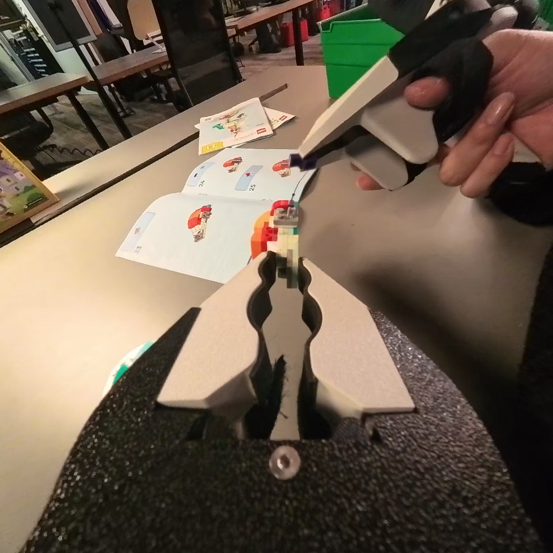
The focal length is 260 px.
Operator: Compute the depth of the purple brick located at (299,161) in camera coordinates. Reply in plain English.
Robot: I'd say 15.8 centimeters.
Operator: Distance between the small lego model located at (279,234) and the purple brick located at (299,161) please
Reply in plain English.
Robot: About 4.6 centimeters, straight-line.
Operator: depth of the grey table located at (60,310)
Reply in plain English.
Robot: Maybe 25.1 centimeters.
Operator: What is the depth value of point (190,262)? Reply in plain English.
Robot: Somewhere near 25.7 centimeters.
